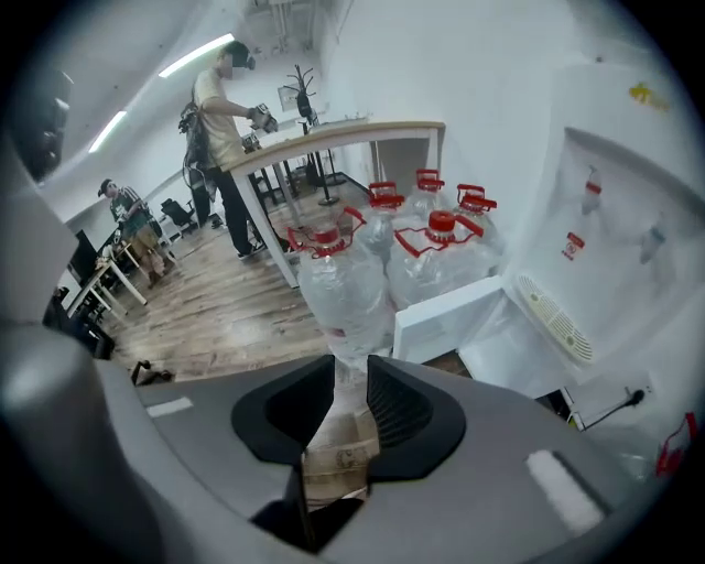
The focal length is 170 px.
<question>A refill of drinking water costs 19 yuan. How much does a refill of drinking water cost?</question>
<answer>A refill of drinking water costs 19 yuan.</answer>
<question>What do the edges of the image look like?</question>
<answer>The corners are black and the view is curved, as with a fisheye lens.</answer>
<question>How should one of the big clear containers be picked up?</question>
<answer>Lift it by its red handle and keep it upright, since it may be heavy.</answer>
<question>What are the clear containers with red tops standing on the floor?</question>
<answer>Large plastic water bottles</answer>
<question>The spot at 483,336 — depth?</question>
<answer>approx. 45.4 cm</answer>
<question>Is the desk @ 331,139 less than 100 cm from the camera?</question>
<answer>yes</answer>
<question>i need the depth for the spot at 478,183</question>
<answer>approx. 53.5 cm</answer>
